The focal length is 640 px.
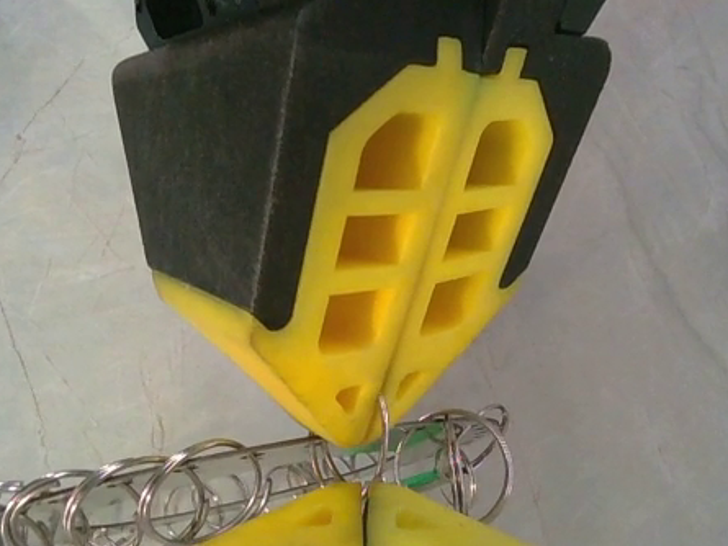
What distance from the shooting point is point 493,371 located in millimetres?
302

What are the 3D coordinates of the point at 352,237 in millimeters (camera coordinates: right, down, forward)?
(-2, -5, 84)

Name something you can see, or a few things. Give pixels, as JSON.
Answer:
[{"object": "keyring", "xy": [149, 504]}]

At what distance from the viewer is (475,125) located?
8.0 centimetres

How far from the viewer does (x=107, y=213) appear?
269mm

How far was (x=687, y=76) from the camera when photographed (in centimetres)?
47.9

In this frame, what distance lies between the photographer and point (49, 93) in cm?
28.4

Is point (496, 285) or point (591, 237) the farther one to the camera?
point (591, 237)

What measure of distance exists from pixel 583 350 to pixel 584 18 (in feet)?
0.89

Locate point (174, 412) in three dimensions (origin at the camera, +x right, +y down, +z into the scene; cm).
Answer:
(-7.2, 5.3, 24.3)

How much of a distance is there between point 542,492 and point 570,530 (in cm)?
2.0

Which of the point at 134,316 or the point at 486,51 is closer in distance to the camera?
the point at 486,51

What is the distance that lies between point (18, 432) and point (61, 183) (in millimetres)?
104

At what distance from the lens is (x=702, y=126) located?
0.46 metres

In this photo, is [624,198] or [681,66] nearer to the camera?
[624,198]

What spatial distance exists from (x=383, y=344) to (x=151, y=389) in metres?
0.18

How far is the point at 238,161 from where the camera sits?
72 millimetres

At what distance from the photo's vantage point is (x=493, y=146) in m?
0.09
